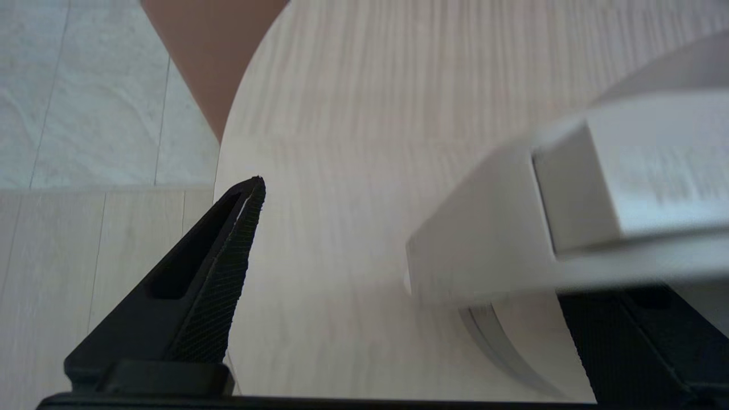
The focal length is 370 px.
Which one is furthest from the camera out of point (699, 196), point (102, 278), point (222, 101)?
point (102, 278)

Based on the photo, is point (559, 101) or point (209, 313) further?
point (559, 101)

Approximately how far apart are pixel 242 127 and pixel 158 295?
187mm

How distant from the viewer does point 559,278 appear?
63 millimetres

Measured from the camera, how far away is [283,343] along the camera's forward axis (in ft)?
0.702

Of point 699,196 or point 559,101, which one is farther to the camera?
point 559,101

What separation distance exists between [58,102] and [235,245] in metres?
1.298

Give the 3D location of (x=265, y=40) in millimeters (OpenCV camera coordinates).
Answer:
(-74, -124, 271)

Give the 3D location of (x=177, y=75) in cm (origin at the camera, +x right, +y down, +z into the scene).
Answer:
(-56.7, -40.5, 110.7)

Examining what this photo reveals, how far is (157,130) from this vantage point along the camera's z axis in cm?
104.9

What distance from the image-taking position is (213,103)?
2.227 ft

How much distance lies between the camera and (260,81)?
0.851ft

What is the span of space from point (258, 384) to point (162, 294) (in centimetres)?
14.7

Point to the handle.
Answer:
(501, 227)

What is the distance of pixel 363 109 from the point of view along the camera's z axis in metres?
0.262

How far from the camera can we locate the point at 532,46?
0.977 feet

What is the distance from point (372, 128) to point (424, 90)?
2.04 inches

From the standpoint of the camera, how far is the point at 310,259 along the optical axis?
228mm
